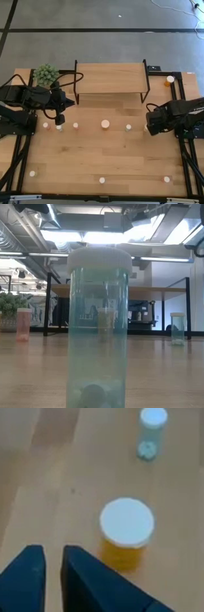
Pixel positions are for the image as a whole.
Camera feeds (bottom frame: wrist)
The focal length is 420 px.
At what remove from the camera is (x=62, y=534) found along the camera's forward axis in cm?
43.6

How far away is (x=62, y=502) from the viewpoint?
0.46 m

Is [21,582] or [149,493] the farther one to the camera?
[149,493]

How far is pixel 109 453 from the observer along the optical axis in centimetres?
49.3

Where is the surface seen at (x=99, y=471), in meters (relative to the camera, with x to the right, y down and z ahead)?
(-0.004, -0.043, 0.479)

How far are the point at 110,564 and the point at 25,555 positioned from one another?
32.5cm

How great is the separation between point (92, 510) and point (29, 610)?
0.38 m

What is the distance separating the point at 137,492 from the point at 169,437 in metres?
0.09

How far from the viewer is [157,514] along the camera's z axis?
1.487 ft

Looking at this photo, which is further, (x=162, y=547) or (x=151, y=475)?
(x=151, y=475)

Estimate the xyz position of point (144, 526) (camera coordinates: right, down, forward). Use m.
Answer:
(0.033, 0.013, 0.370)

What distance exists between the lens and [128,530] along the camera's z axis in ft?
1.21

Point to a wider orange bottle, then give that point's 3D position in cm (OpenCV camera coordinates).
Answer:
(124,534), at (1.7, 2.0, 36.6)

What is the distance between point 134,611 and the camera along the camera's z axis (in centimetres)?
7.3

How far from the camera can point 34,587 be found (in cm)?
7.9

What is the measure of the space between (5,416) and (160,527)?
0.767 feet

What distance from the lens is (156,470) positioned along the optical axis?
1.584 feet
